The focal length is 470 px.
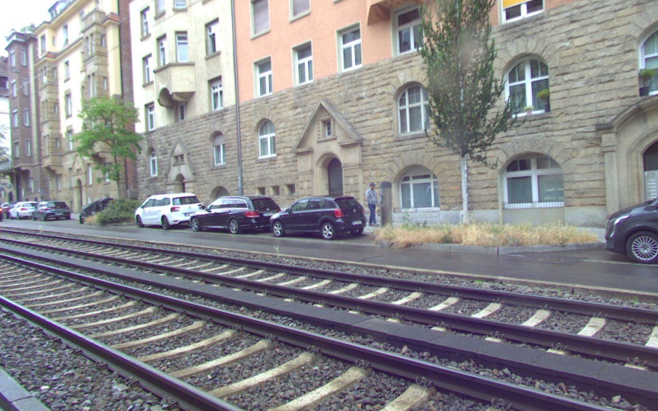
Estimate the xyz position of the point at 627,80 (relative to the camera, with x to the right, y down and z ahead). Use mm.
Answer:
(8735, -3565, 13137)

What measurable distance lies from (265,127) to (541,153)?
49.7 feet

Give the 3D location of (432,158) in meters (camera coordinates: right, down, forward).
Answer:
(3.98, -1.74, 17.82)

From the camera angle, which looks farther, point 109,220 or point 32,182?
point 32,182

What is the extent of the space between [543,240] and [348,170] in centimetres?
1058

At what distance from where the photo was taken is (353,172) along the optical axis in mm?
20333

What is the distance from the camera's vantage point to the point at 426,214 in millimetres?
18093

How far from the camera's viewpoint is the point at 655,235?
8970mm

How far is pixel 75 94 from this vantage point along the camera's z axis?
144 feet

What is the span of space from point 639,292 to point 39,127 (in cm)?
5750

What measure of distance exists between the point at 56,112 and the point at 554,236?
160 feet

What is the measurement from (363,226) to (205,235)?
25.5 ft

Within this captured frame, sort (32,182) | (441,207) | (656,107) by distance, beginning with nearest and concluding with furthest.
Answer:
(656,107), (441,207), (32,182)

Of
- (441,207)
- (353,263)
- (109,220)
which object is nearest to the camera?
(353,263)

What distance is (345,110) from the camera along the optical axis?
20.9 metres

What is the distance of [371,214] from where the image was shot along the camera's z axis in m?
18.3

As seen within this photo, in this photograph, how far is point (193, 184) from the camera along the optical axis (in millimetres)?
29783

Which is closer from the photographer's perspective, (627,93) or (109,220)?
(627,93)

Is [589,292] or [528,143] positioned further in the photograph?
[528,143]

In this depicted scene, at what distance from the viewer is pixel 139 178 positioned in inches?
1391

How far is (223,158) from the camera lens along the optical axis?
28.6 meters

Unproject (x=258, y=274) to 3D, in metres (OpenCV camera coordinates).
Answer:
(-1.44, 1.39, 9.86)

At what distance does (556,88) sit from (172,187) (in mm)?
24587
